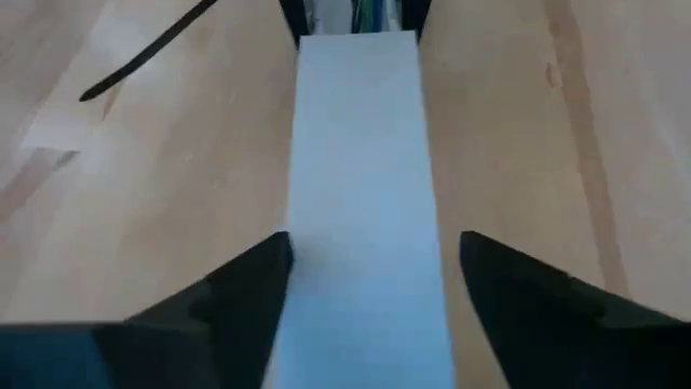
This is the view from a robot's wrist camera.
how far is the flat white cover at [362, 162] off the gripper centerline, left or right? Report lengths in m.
left: 0.004
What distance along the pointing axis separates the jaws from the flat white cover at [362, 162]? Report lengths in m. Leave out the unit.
0.023
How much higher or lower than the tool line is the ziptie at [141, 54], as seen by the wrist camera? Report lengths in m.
up: 0.062
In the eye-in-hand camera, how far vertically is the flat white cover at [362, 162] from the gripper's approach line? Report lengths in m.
up: 0.023
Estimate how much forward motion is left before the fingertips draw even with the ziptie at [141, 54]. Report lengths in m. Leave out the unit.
0.151
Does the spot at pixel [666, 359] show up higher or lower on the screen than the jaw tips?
lower
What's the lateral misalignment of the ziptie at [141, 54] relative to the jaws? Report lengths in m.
left: 0.144
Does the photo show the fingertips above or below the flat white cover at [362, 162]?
below
